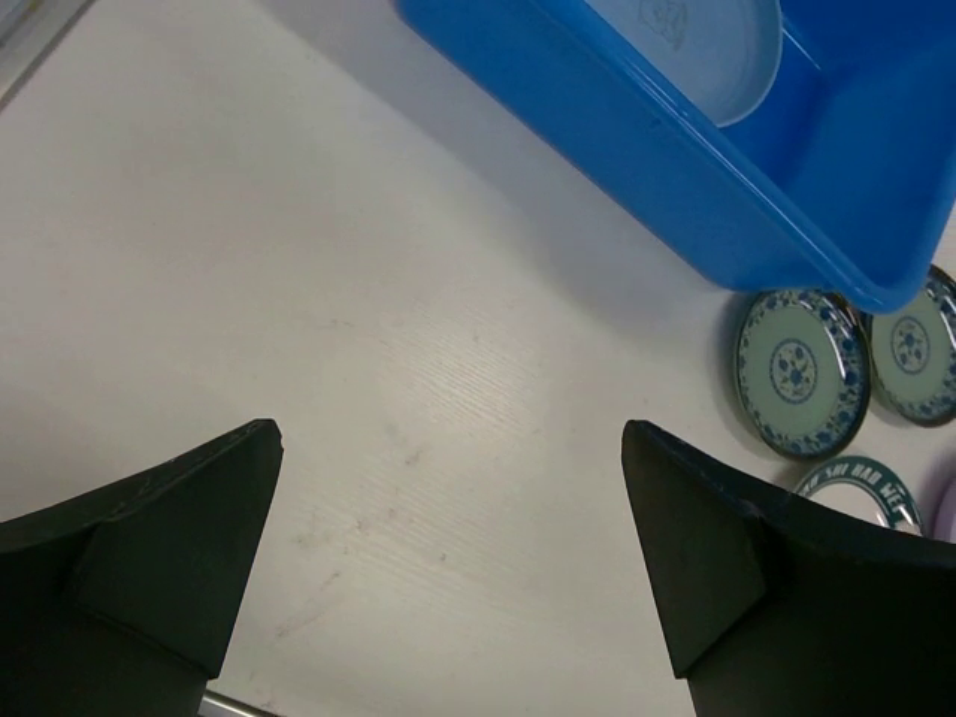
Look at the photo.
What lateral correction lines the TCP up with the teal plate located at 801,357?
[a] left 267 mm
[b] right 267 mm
b
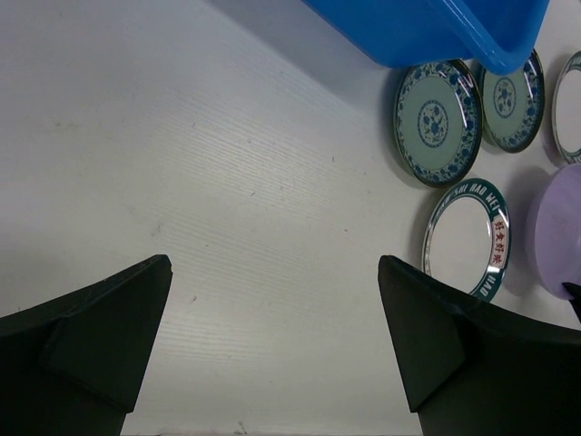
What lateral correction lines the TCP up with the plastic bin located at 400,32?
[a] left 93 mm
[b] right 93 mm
b
